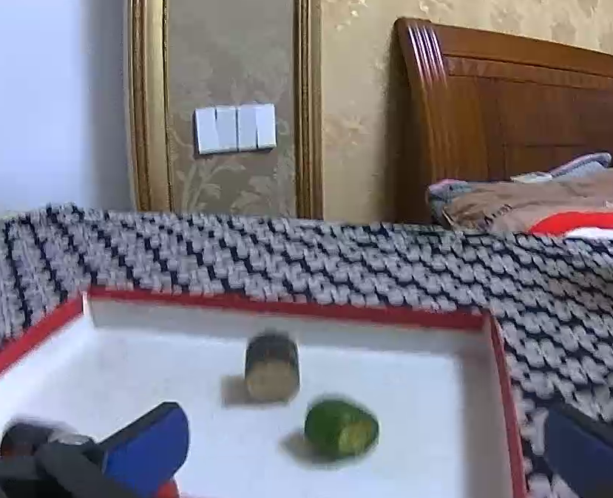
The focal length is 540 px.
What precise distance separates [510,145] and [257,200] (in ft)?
2.283

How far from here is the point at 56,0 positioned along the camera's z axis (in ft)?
3.230

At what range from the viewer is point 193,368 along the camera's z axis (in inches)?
14.66

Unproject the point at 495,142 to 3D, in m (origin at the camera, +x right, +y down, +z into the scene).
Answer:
(0.491, -0.283, 1.368)

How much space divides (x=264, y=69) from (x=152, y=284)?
727 millimetres

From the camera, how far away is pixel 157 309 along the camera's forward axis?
41.2 cm

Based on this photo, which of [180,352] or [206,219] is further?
[206,219]

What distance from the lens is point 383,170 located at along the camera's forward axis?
1.373 metres

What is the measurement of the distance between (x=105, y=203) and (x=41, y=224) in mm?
399

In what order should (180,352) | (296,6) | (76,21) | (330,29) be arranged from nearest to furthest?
(180,352)
(76,21)
(296,6)
(330,29)

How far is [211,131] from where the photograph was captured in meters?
1.115

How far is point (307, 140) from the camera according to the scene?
47.95 inches

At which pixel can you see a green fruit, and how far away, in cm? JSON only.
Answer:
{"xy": [342, 431], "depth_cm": 26.9}

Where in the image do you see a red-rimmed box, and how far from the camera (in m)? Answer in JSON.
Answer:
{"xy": [504, 397], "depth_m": 0.281}

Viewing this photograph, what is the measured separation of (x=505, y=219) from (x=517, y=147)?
17.15 inches

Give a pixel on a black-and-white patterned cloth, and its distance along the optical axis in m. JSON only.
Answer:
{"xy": [309, 264], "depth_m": 0.577}

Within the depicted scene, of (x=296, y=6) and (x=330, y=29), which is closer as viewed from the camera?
(x=296, y=6)

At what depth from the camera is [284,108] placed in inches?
46.44

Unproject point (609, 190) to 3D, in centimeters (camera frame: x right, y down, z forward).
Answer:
(79.7, -16.4, 129.9)

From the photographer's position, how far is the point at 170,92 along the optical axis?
3.493 ft
